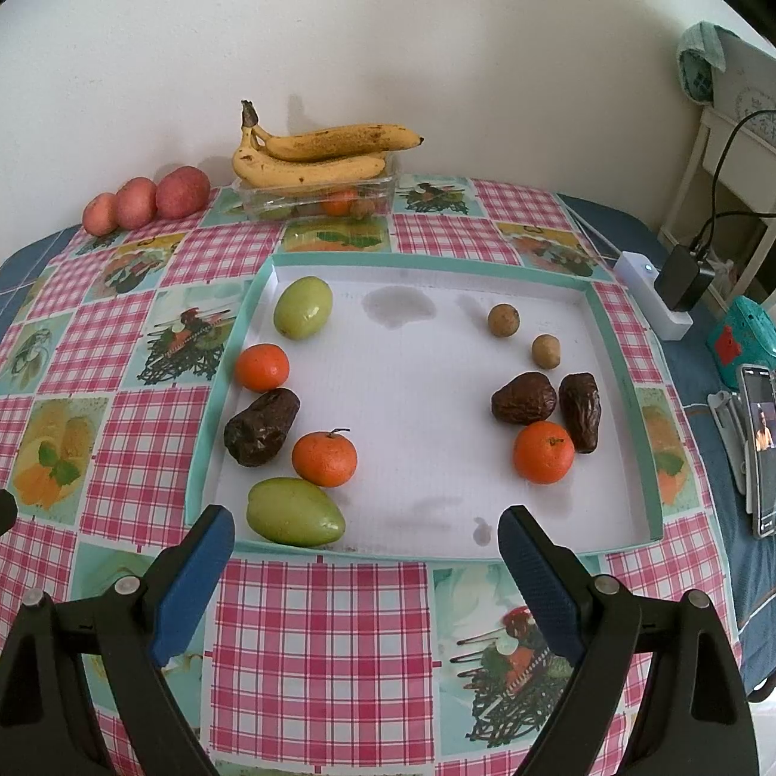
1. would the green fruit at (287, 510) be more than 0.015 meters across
Yes.
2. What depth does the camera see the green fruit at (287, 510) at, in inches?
About 7.2 inches from the camera.
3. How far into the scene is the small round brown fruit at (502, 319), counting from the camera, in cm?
Around 26.4 centimeters.
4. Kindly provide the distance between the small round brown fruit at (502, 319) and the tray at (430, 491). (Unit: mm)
I'd say 145 millimeters.
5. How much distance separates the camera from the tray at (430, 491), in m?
0.221 meters or so.
